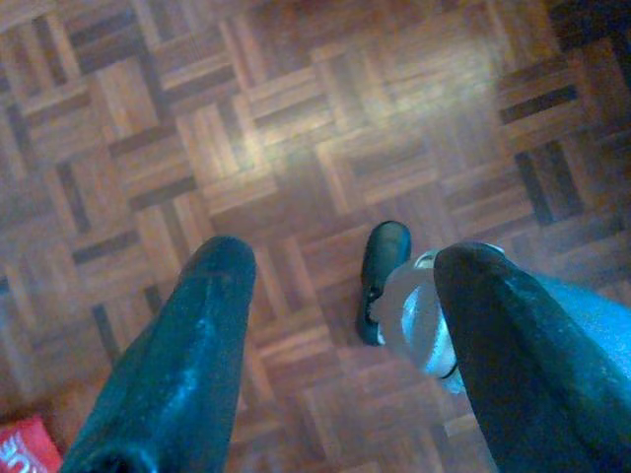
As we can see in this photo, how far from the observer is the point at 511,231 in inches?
25.61

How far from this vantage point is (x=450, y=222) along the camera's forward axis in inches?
25.83

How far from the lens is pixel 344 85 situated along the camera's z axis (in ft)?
2.141

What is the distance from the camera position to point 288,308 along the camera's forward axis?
68.1 cm

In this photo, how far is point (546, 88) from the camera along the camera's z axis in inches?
25.08

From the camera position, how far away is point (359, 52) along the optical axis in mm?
648

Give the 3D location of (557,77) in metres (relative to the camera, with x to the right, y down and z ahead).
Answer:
(0.392, -0.263, 0.636)

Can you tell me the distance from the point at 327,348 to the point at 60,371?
1.574ft

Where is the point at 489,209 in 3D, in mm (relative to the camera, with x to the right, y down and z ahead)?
(285, -49, 651)

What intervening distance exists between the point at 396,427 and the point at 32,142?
80.8 centimetres

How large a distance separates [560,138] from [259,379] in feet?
2.114

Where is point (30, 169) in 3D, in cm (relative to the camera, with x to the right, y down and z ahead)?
(-50.7, -12.3, 69.9)

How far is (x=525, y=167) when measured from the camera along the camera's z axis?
0.645 metres

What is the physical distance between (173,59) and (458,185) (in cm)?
52.6

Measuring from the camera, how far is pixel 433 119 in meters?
0.647

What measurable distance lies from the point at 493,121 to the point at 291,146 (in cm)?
33.4

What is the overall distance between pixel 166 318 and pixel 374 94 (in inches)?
25.56

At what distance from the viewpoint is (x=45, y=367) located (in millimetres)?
710
